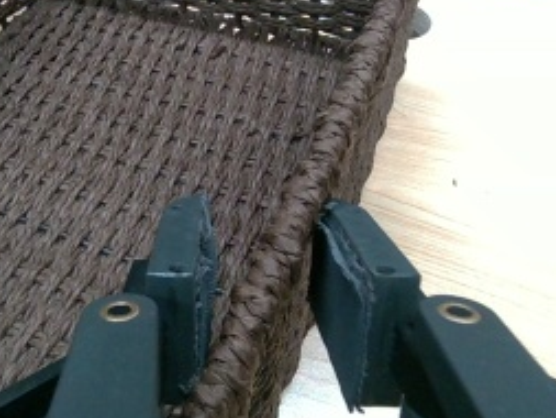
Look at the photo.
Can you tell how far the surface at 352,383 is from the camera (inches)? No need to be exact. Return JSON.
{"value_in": 3}

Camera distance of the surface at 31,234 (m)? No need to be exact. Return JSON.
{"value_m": 0.21}

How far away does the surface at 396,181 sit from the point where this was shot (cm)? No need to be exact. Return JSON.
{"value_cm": 26}

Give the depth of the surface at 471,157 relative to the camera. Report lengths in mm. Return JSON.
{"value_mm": 272}

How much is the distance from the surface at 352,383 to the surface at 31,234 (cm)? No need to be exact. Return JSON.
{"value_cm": 18}

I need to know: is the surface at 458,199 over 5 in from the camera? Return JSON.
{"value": true}

